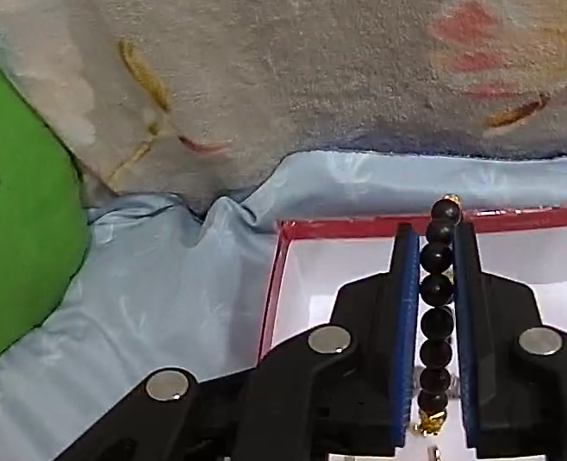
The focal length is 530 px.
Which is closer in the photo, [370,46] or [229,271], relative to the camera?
[370,46]

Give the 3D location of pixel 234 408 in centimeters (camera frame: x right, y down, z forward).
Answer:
(-0.9, 2.9, 8.3)

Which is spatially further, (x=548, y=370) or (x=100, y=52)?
(x=100, y=52)

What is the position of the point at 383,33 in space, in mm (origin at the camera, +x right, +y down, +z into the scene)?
(65, -133, 335)

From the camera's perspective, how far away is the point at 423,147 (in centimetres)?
43.3

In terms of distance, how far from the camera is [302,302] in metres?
0.39

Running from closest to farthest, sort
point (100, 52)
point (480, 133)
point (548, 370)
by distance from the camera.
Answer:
point (548, 370), point (100, 52), point (480, 133)

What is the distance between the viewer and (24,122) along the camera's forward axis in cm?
42.7

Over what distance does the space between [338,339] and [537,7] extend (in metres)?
0.30

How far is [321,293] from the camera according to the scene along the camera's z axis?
1.329 ft

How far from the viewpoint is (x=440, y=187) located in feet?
1.29

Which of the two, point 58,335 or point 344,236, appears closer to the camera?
point 344,236

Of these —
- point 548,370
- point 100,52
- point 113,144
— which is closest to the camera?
point 548,370

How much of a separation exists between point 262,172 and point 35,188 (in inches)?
8.08

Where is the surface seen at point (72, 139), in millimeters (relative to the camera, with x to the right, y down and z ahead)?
(-195, -70, 455)

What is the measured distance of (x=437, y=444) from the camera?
12.66 inches

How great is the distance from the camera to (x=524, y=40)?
31.7 centimetres

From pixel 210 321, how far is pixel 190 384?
0.32m

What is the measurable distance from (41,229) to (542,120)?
436 mm

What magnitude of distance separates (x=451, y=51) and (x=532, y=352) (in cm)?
30.9

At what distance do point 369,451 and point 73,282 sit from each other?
44.2 centimetres

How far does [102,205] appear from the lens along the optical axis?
20.31 inches

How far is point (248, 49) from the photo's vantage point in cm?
35.9
